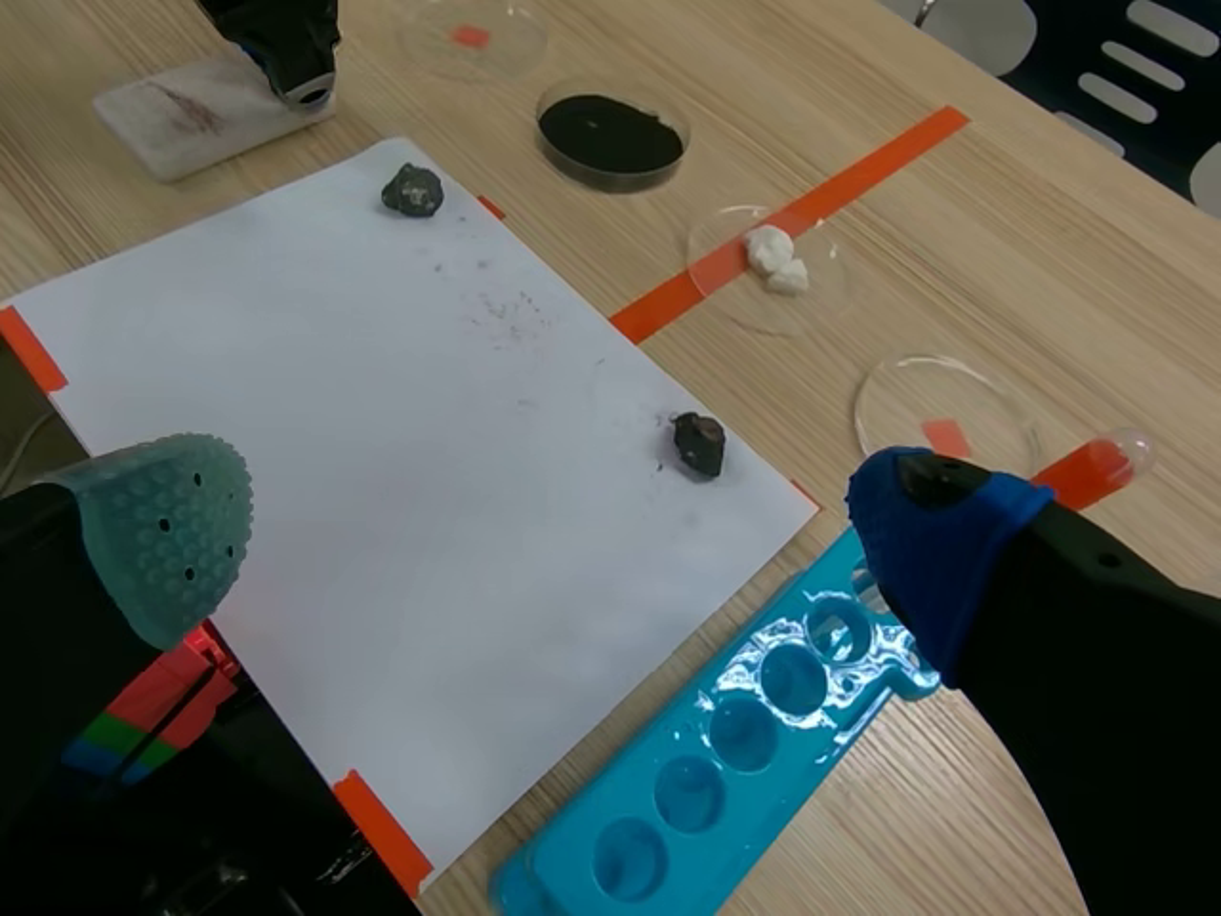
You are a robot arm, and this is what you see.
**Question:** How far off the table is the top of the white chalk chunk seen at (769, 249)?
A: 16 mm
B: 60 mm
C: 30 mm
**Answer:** A

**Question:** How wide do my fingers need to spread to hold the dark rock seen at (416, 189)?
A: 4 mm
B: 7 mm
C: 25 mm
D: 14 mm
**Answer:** C

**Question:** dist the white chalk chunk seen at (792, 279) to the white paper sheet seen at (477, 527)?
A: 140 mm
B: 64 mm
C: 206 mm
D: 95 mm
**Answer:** C

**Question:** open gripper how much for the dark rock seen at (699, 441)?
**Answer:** 21 mm

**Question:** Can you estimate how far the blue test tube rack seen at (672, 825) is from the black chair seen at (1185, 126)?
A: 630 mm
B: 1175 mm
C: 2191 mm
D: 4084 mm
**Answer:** B

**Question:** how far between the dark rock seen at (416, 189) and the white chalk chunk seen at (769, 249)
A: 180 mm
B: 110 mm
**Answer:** A

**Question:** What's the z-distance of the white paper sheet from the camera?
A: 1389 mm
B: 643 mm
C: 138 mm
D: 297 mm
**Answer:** D

